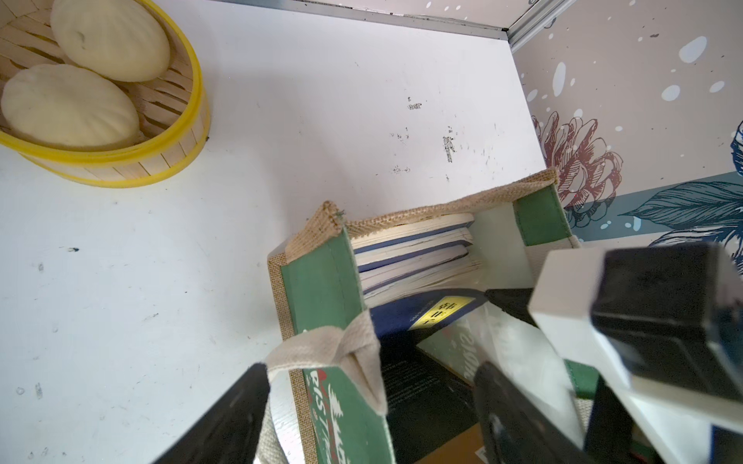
What is the depth gap between the gripper fingertips and the yellow steamer basket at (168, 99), along the approach direction only, in meters?
0.225 m
Please give the horizontal and the vertical move that line up the jaws with the yellow steamer basket. Use meters.
0.201 m left, then 0.077 m up
